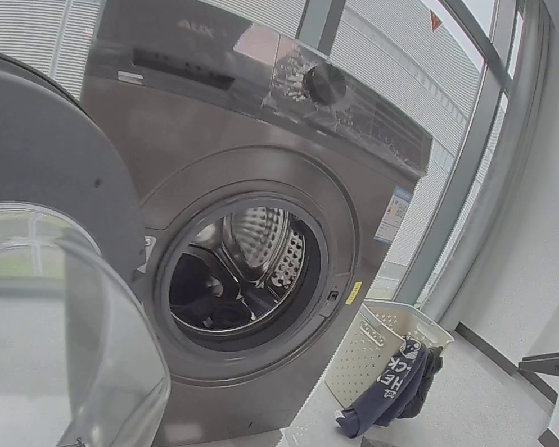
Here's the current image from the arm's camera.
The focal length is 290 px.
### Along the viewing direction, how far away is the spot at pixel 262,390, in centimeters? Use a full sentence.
Looking through the camera, the spot at pixel 262,390 is about 58.6 centimeters away.

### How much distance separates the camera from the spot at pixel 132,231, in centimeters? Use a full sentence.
Measured from the camera, the spot at pixel 132,231 is 28.0 centimeters away.

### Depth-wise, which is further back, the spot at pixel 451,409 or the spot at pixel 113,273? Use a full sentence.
Between the spot at pixel 451,409 and the spot at pixel 113,273, the object deeper in the scene is the spot at pixel 451,409.

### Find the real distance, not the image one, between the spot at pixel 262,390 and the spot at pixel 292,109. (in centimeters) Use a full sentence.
The distance of the spot at pixel 262,390 from the spot at pixel 292,109 is about 55.9 centimeters.

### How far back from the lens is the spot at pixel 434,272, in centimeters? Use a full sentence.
The spot at pixel 434,272 lies at roughly 212.1 centimeters from the camera.

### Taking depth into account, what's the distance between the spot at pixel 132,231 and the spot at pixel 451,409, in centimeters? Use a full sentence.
Going straight from the spot at pixel 132,231 to the spot at pixel 451,409 covers 155.2 centimeters.

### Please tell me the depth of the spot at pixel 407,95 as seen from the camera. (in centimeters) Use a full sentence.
The photo places the spot at pixel 407,95 at a depth of 158.8 centimeters.

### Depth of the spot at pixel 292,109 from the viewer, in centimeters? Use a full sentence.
From where the picture was taken, the spot at pixel 292,109 is about 40.0 centimeters away.

